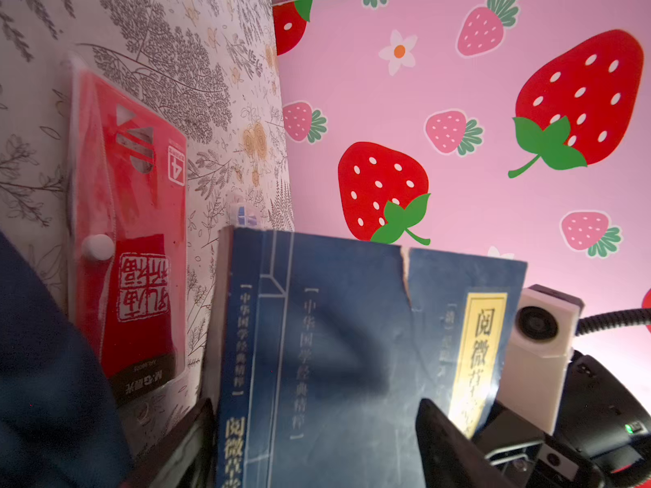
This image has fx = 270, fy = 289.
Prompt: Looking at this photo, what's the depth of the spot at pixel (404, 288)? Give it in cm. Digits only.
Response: 9.4

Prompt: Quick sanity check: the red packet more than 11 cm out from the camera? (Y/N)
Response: Y

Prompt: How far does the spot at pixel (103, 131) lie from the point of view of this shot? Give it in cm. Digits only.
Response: 13.9

